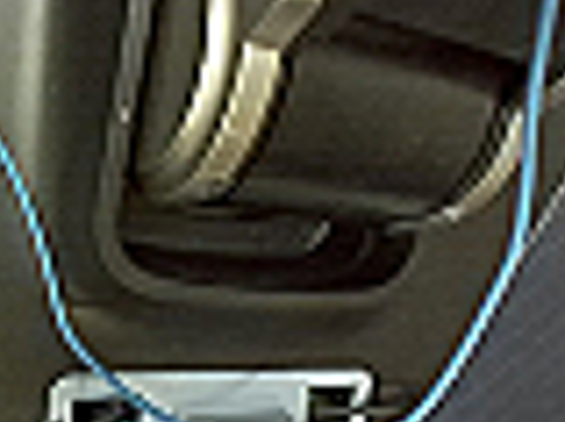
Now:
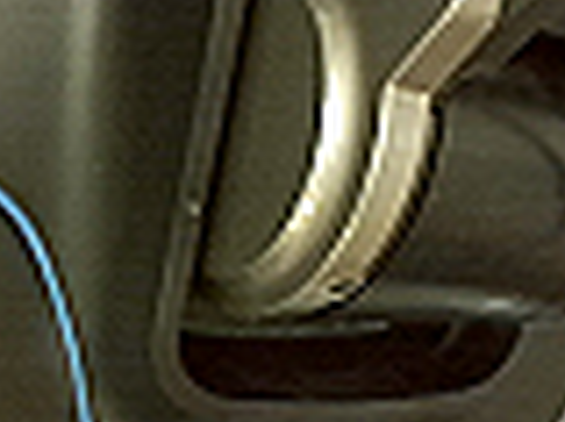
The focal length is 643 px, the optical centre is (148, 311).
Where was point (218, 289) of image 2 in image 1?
[144, 182]
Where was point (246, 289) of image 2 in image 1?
[158, 179]
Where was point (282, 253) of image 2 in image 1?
[184, 137]
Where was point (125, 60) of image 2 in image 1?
[72, 1]
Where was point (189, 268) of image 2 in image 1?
[125, 164]
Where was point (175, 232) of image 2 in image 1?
[110, 133]
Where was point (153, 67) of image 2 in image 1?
[93, 5]
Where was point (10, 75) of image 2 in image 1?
out of view
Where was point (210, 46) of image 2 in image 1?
out of view
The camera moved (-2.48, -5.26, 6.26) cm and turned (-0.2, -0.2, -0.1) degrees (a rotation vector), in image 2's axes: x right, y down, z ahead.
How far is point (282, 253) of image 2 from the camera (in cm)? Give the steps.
Same point in image 1: (184, 137)
Lens distortion: small
Corrected for the turn = (184, 137) rotated by (0.2, 0.2, 0.1) degrees = (187, 135)
Parallax in y = 135 - 253 = -118 px
Pixels from centre = 135 - 311 = -176 px
Depth = (focal length * move down - pixels from centre * move ahead) / parallax = (643 * (-5.26) - (-176) * 6.26) / (-118) = (-3382.18 - (-1101.76)) / (-118) = -2280.42 / (-118) = 19.3 cm
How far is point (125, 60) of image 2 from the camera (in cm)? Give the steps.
Same point in image 1: (72, 1)
Lens distortion: small
Corrected for the turn = (72, 1) rotated by (0.2, 0.2, 0.1) degrees = (75, -2)
Parallax in y = -2 - 60 = -62 px
Pixels from centre = -2 - 311 = -313 px
Depth = (focal length * move down - pixels from centre * move ahead) / parallax = (643 * (-5.26) - (-313) * 6.26) / (-62) = (-3382.18 - (-1959.38)) / (-62) = -1422.8 / (-62) = 22.9 cm
